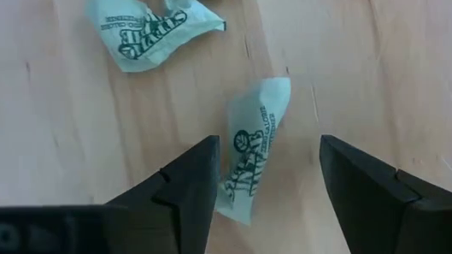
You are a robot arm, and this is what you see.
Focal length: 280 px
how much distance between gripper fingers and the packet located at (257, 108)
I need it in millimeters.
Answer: 19 millimeters
